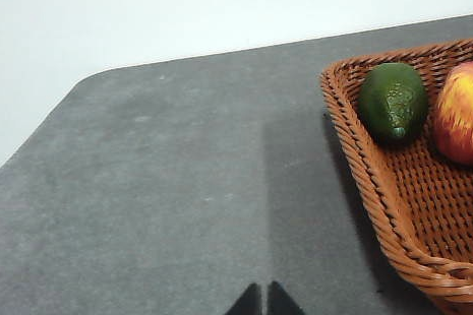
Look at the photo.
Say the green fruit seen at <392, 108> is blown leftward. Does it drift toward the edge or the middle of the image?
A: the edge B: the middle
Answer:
B
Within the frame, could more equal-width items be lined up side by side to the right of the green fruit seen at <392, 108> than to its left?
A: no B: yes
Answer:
A
